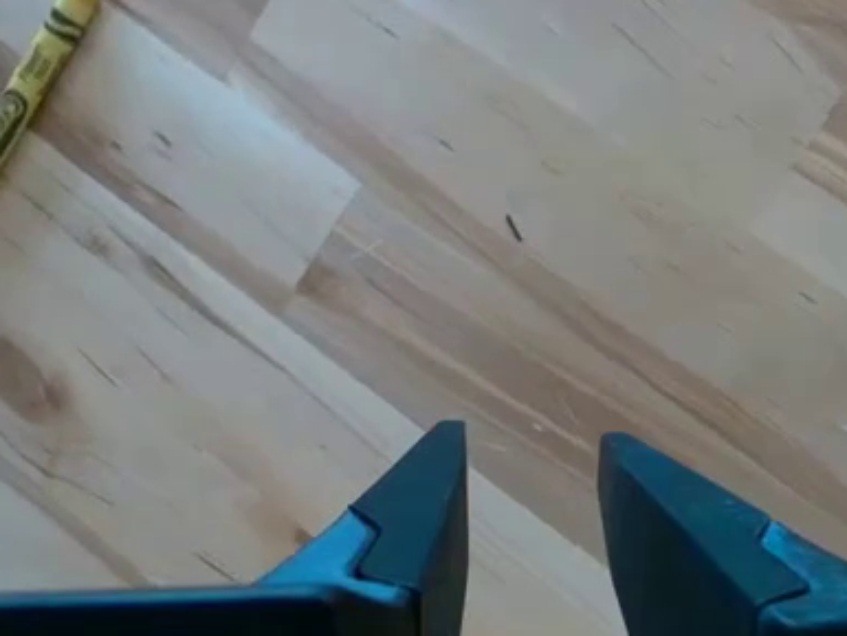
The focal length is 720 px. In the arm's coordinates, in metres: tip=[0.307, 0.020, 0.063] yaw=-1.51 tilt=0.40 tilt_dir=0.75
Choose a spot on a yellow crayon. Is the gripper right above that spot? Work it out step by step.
Yellow crayon: pixel (78, 5)
Going straight down, the gripper lands at: (600, 394)
Error right in the image: about -0.145 m
Error up in the image: about 0.105 m
Image right, in the arm's axes = (cos(yaw), sin(yaw)) = (cos(-1.51), sin(-1.51)) = (0.061, -0.998)
Image up, in the arm's axes = (-sin(yaw), cos(yaw)) = (0.998, 0.061)
Move = error right * image right + error up * image up = -0.145 * (0.061, -0.998) + 0.105 * (0.998, 0.061) = (0.096, 0.151) m
New position = tip + move = (0.307, 0.020) + (0.096, 0.151) = (0.403, 0.171) m
Length of the move = sqrt(0.096^2 + 0.151^2) = 0.179 m
Lined up (within 0.02 m)? 0.179 >= 0.02, so no
